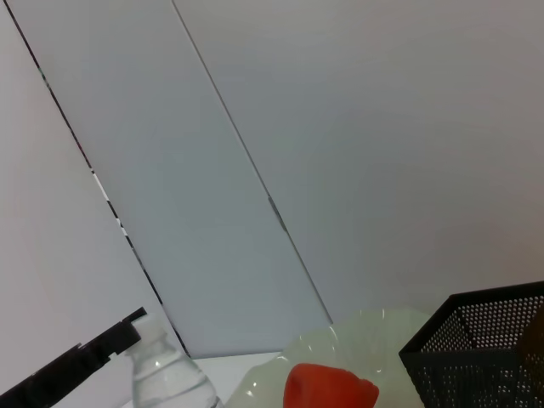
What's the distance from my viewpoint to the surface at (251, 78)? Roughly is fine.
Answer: 0.58 m
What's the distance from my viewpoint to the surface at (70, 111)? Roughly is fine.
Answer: 0.88 m
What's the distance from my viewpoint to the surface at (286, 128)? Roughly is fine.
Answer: 0.57 m
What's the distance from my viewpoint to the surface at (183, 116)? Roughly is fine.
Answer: 0.68 m
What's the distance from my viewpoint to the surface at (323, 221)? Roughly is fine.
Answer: 0.58 m
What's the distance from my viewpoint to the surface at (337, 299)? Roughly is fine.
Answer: 0.62 m
